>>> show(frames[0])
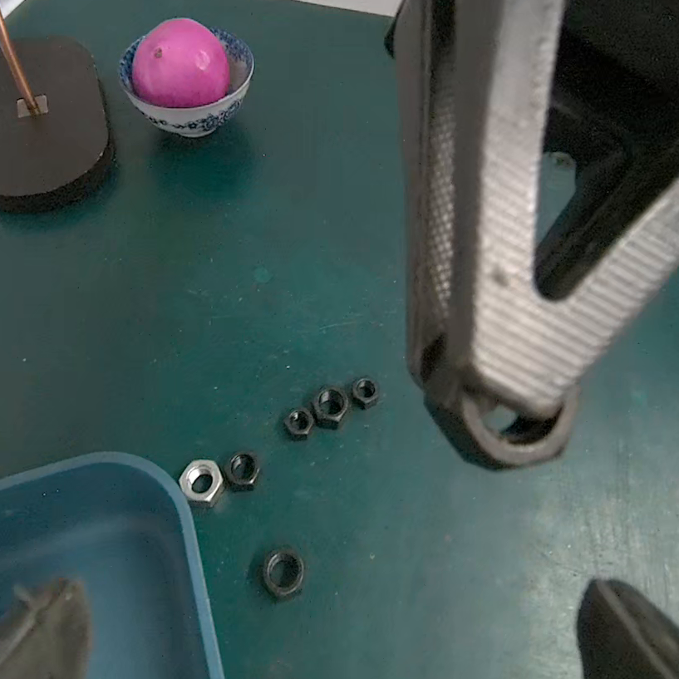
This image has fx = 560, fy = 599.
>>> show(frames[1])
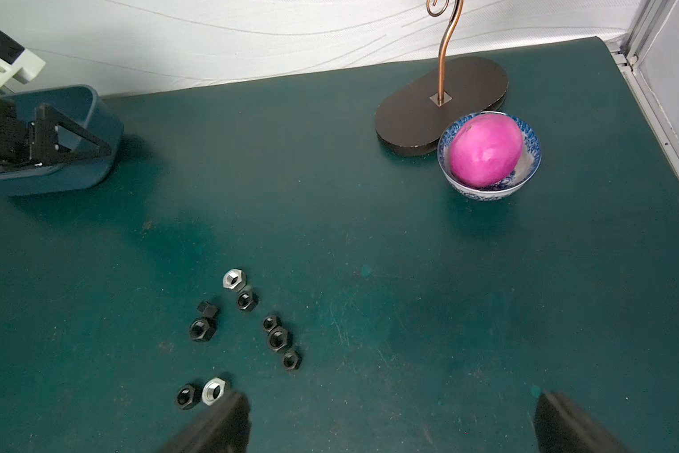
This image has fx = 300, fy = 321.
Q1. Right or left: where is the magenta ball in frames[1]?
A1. right

